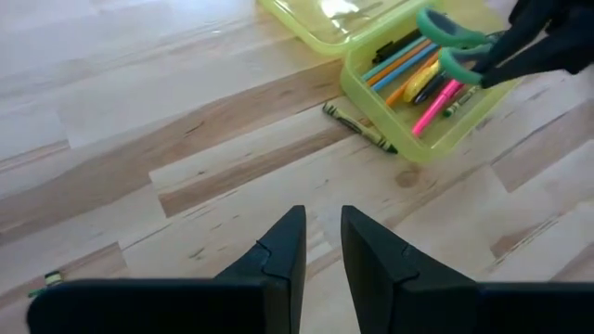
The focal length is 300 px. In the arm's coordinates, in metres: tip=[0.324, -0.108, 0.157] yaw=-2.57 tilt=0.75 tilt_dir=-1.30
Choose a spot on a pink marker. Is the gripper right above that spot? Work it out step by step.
Pink marker: at (450, 88)
Where the gripper would land: (262, 256)
Gap right in the picture ≈ 0.203 m
Gap up in the picture ≈ 0.186 m
Picture right, in the arm's axes = (cos(yaw), sin(yaw)) = (cos(-2.57), sin(-2.57)) = (-0.841, -0.541)
Picture up, in the arm's axes = (-sin(yaw), cos(yaw)) = (0.541, -0.841)
Move = gap right * picture right + gap up * picture up = 0.203 * (-0.841, -0.541) + 0.186 * (0.541, -0.841) = (-0.070, -0.266) m
Target = tip + move = (0.324, -0.108) + (-0.070, -0.266) = (0.254, -0.374) m
Length of the move = sqrt((-0.070)^2 + (-0.266)^2) = 0.275 m
Lined up (within 0.02 m)? 0.275 >= 0.02, so no
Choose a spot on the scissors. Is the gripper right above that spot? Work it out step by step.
Scissors: at (477, 61)
Where the gripper would land: (262, 256)
Gap right in the picture ≈ 0.142 m
Gap up in the picture ≈ 0.137 m
Picture right, in the arm's axes = (cos(yaw), sin(yaw)) = (cos(-2.57), sin(-2.57)) = (-0.841, -0.541)
Picture up, in the arm's axes = (-sin(yaw), cos(yaw)) = (0.541, -0.841)
Move = gap right * picture right + gap up * picture up = 0.142 * (-0.841, -0.541) + 0.137 * (0.541, -0.841) = (-0.045, -0.192) m
Target = tip + move = (0.324, -0.108) + (-0.045, -0.192) = (0.279, -0.300) m
Length of the move = sqrt((-0.045)^2 + (-0.192)^2) = 0.197 m
Lined up (within 0.02 m)? 0.197 >= 0.02, so no
